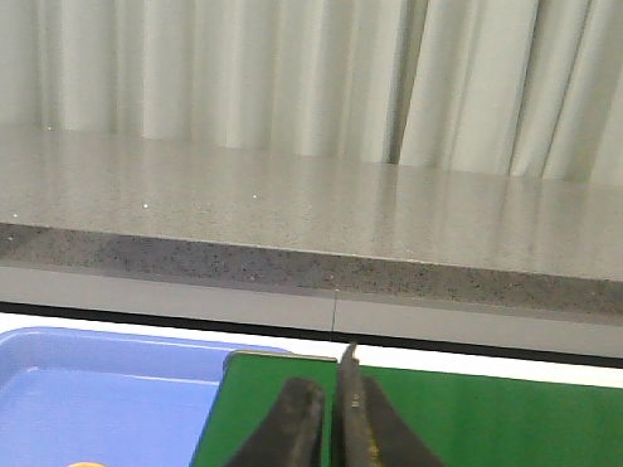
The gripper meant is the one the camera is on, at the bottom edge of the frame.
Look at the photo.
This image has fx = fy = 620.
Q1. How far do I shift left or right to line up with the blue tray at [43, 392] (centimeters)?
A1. Roughly 22.4 cm left.

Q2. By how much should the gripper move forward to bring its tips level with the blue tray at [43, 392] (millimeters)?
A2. The blue tray at [43, 392]: 337 mm.

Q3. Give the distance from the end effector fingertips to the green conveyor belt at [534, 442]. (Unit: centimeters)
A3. About 28.8 cm.

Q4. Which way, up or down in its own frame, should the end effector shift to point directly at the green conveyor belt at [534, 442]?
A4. It's down.

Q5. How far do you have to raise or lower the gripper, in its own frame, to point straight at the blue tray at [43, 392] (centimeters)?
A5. It's 18.7 cm down in the gripper's frame.

